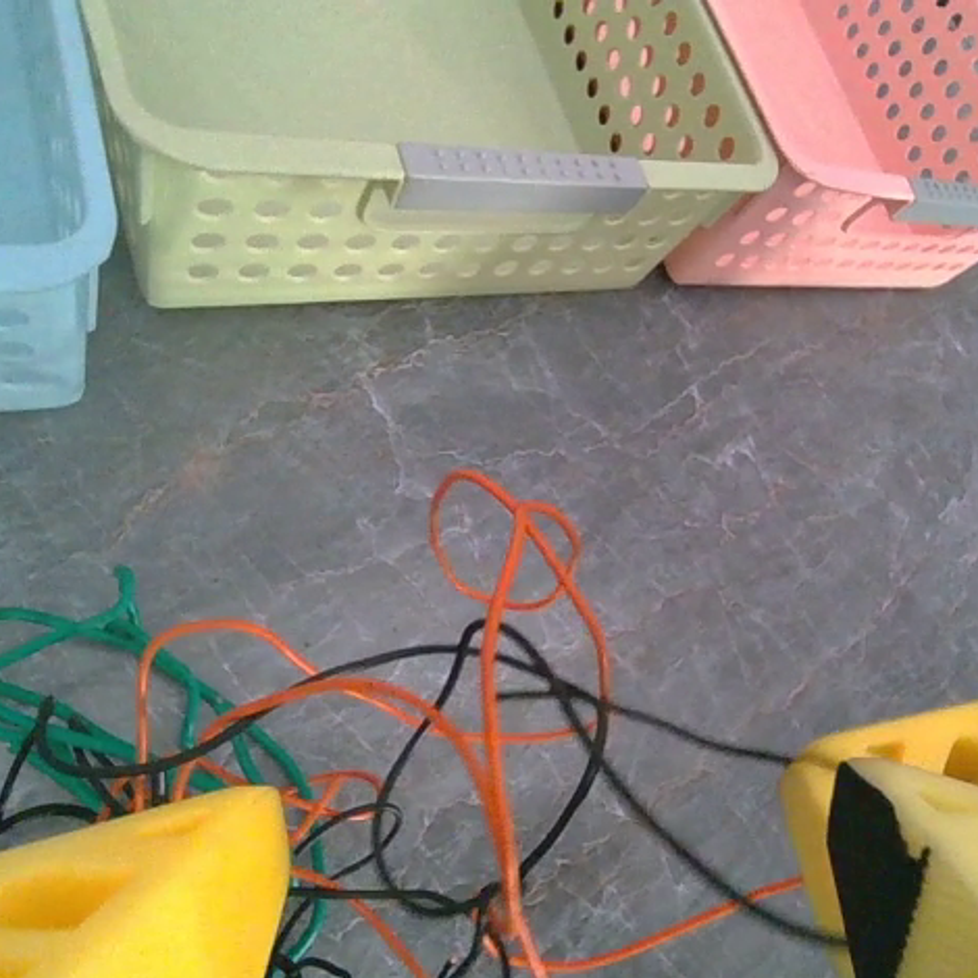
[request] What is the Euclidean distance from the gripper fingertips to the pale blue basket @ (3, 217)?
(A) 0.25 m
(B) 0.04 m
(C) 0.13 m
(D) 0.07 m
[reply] A
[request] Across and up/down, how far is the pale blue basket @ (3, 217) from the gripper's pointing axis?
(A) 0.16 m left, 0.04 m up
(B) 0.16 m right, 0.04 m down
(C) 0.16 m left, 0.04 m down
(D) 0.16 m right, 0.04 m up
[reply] A
